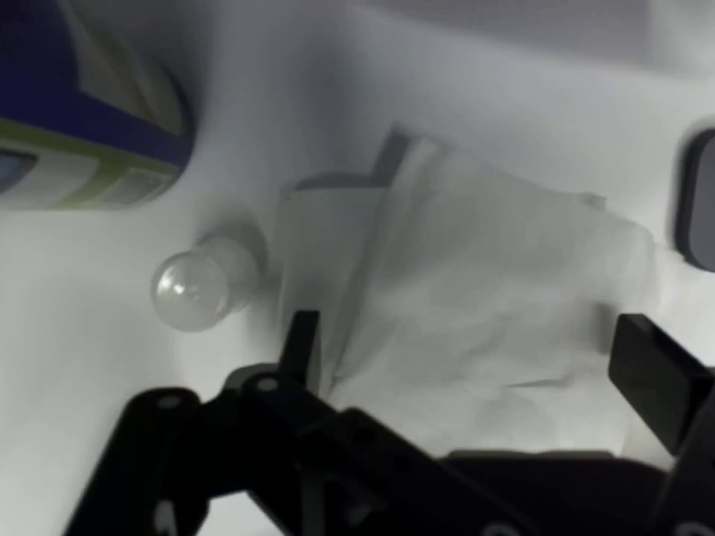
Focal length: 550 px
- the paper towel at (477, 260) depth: 17.8 centimeters
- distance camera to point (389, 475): 8.3 centimeters
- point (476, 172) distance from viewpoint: 17.5 centimeters
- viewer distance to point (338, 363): 18.1 centimeters
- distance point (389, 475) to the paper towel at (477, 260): 10.7 centimeters
